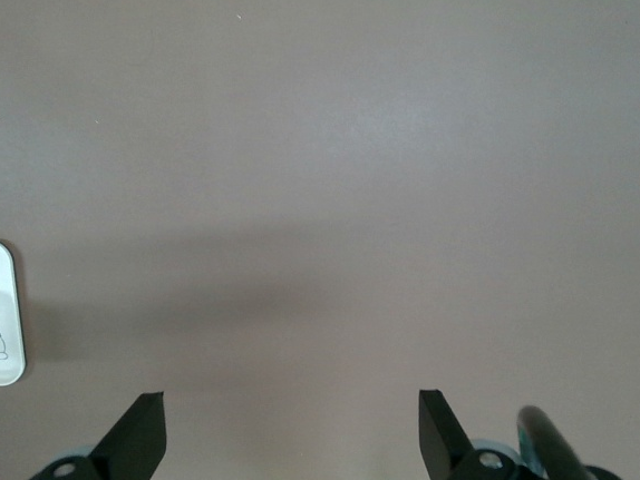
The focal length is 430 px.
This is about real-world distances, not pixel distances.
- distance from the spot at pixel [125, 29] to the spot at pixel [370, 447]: 27.5 inches
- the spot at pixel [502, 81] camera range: 22.8 inches
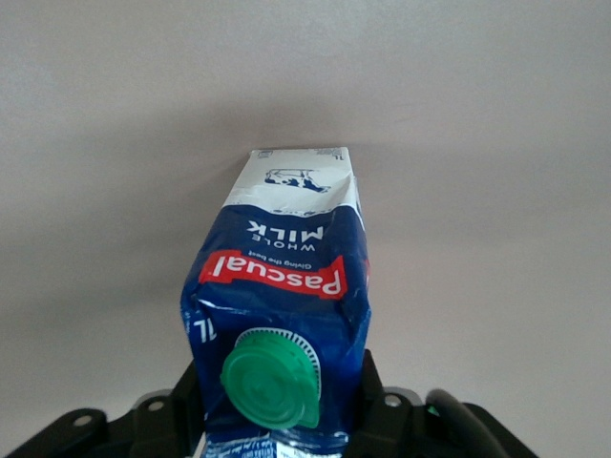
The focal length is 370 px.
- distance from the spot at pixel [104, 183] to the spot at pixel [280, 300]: 9.4 inches
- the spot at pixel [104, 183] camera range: 11.6 inches
